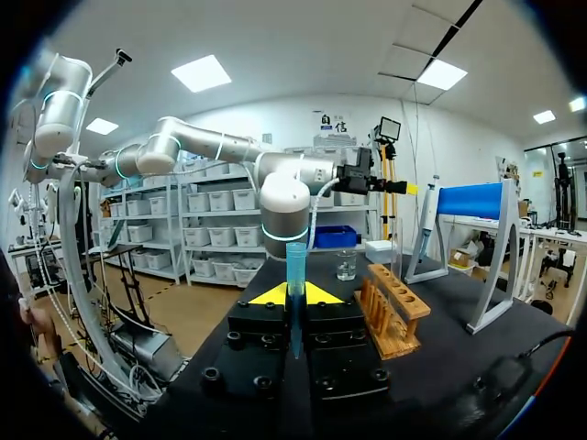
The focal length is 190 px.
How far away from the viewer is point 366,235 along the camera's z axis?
2.43 meters

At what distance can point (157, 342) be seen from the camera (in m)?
0.62

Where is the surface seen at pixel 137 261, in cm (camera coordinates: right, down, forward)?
(-261.8, 77.4, 227.4)

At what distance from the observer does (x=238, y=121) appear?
2.57m

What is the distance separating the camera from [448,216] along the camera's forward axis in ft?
6.21

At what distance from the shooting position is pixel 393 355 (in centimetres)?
20.8

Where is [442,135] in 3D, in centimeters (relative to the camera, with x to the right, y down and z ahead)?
(241.3, -131.8, 235.0)

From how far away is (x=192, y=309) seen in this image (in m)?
1.59

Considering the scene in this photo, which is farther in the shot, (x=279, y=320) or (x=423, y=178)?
(x=423, y=178)

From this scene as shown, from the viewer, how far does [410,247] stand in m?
2.37

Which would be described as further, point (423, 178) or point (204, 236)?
point (423, 178)

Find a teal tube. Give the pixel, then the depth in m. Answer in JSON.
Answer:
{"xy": [295, 261], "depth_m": 0.100}

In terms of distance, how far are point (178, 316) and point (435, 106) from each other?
4.63 m

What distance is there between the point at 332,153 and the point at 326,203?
21.70 inches

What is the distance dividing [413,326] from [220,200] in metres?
2.23

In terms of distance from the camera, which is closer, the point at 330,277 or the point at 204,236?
the point at 330,277

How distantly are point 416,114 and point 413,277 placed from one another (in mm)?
2956

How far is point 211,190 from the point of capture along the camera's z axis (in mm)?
2545
